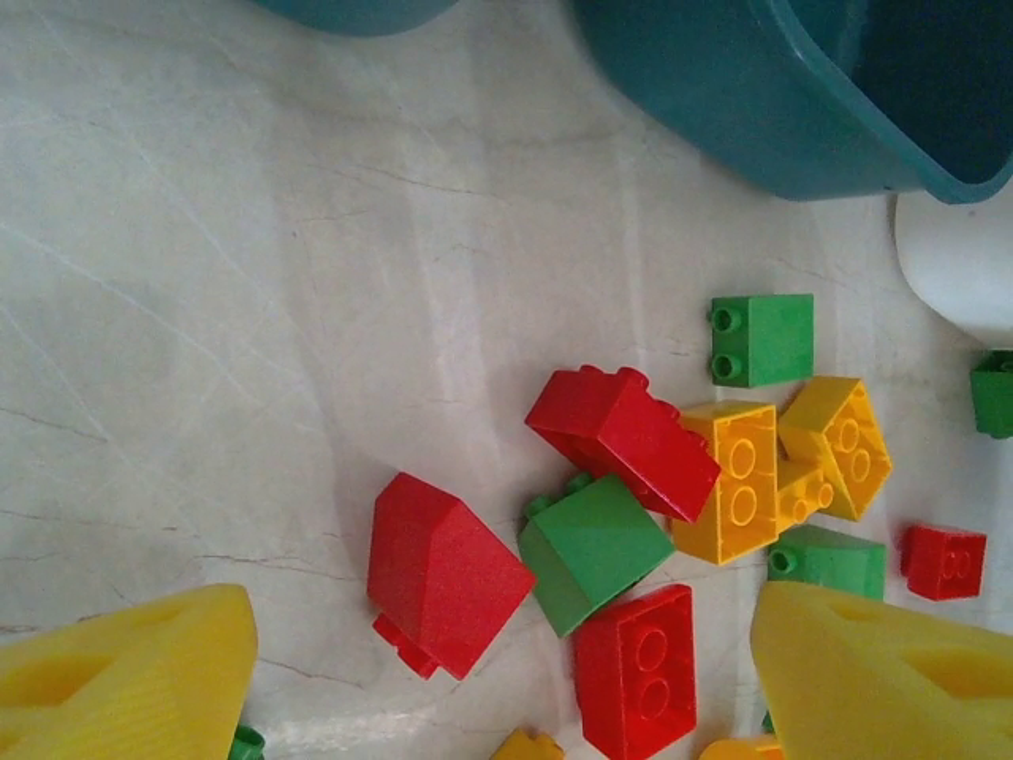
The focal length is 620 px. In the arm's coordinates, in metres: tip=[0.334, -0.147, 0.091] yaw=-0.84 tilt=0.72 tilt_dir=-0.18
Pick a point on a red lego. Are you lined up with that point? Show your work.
Red lego: at (448, 585)
Where the gripper would land if lowered vertically: (333, 517)
Gap right in the picture ≈ 0.015 m
Gap up in the picture ≈ -0.011 m
Picture right, in the arm's axes = (cos(yaw), sin(yaw)) = (cos(-0.84), sin(-0.84)) = (0.667, -0.745)
Picture up, in the arm's axes = (-sin(yaw), cos(yaw)) = (0.745, 0.667)
Move = gap right × picture right + gap up × picture up = 0.015 × (0.667, -0.745) + (-0.011) × (0.745, 0.667) = (0.002, -0.019) m
Goal = tip + move = (0.334, -0.147) + (0.002, -0.019) = (0.336, -0.166) m
Length of the move = √(0.002² + (-0.019)²) = 0.019 m
Lined up (within 0.02 m)? 0.019 < 0.02, so yes
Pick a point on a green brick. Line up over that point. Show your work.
Green brick: at (762, 333)
Where the gripper would land if lowered vertically: (333, 517)
Gap right in the picture ≈ 0.144 m
Gap up in the picture ≈ 0.045 m
Picture right, in the arm's axes = (cos(yaw), sin(yaw)) = (cos(-0.84), sin(-0.84)) = (0.667, -0.745)
Picture up, in the arm's axes = (-sin(yaw), cos(yaw)) = (0.745, 0.667)
Move = gap right × picture right + gap up × picture up = 0.144 × (0.667, -0.745) + 0.045 × (0.745, 0.667) = (0.130, -0.077) m
Goal = tip + move = (0.334, -0.147) + (0.130, -0.077) = (0.464, -0.224) m
Length of the move = √(0.130² + (-0.077)²) = 0.151 m
Lined up before moving (within 0.02 m)? 0.151 ≥ 0.02, so no
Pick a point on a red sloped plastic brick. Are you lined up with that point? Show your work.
Red sloped plastic brick: at (635, 673)
Where the gripper would land if lowered vertically: (333, 517)
Gap right in the picture ≈ 0.083 m
Gap up in the picture ≈ -0.056 m
Picture right, in the arm's axes = (cos(yaw), sin(yaw)) = (cos(-0.84), sin(-0.84)) = (0.667, -0.745)
Picture up, in the arm's axes = (-sin(yaw), cos(yaw)) = (0.745, 0.667)
Move = gap right × picture right + gap up × picture up = 0.083 × (0.667, -0.745) + (-0.056) × (0.745, 0.667) = (0.014, -0.099) m
Goal = tip + move = (0.334, -0.147) + (0.014, -0.099) = (0.348, -0.246) m
Length of the move = √(0.014² + (-0.099)²) = 0.100 m
Lined up (within 0.02 m)? 0.100 ≥ 0.02, so no
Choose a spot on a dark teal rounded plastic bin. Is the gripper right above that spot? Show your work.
Dark teal rounded plastic bin: at (820, 98)
Where the gripper would land if lowered vertically: (333, 517)
Gap right in the picture ≈ 0.097 m
Gap up in the picture ≈ 0.100 m
Picture right, in the arm's axes = (cos(yaw), sin(yaw)) = (cos(-0.84), sin(-0.84)) = (0.667, -0.745)
Picture up, in the arm's axes = (-sin(yaw), cos(yaw)) = (0.745, 0.667)
Move = gap right × picture right + gap up × picture up = 0.097 × (0.667, -0.745) + 0.100 × (0.745, 0.667) = (0.139, -0.006) m
Goal = tip + move = (0.334, -0.147) + (0.139, -0.006) = (0.473, -0.153) m
Length of the move = √(0.139² + (-0.006)²) = 0.139 m
Lined up (within 0.02 m)? 0.139 ≥ 0.02, so no
